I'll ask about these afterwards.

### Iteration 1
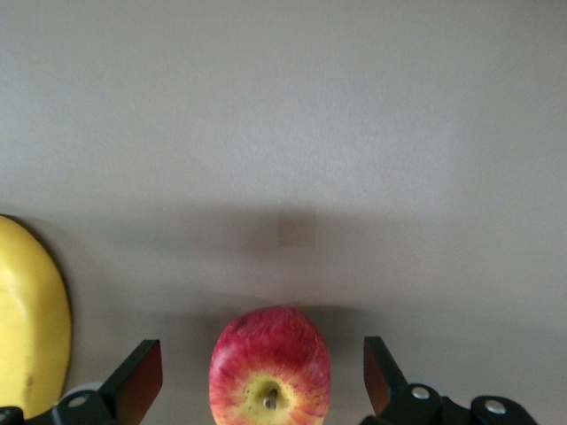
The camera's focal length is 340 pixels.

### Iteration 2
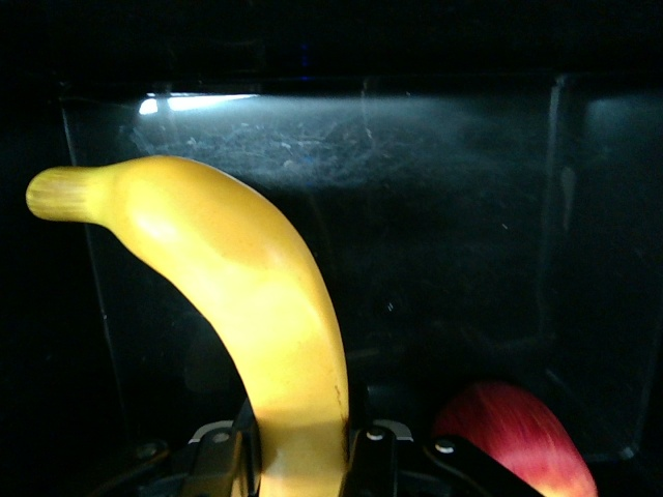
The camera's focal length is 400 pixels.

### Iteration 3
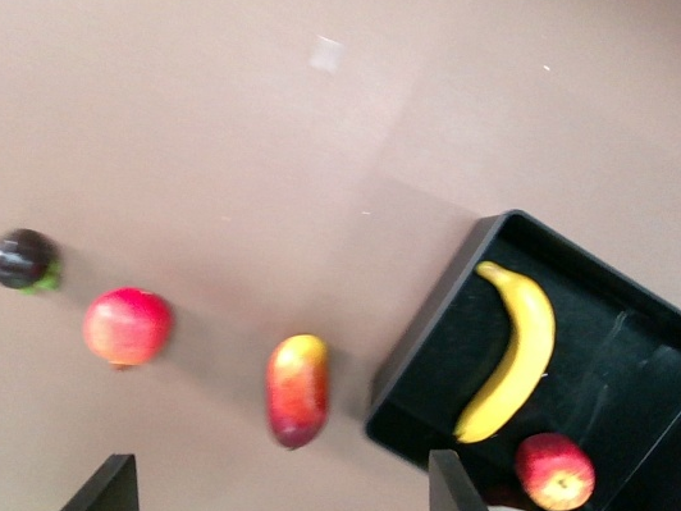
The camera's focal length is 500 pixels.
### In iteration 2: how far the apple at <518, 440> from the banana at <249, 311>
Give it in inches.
I get 6 in.

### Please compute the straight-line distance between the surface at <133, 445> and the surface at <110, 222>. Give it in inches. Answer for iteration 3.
I'd say 10 in.

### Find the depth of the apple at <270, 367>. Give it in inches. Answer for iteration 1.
Roughly 7 in.

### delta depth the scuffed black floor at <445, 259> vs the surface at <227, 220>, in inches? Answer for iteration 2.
4 in, approximately.

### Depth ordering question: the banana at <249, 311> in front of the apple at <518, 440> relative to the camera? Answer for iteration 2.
yes

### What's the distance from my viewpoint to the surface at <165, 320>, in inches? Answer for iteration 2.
It's roughly 8 in from the lens.

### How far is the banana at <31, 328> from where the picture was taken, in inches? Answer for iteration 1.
Looks like 8 in.

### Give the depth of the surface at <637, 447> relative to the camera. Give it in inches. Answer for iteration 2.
Close to 9 in.

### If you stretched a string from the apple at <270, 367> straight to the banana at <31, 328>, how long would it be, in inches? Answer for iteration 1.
Straight line: 6 in.

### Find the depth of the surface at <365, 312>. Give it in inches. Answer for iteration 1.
Maybe 9 in.

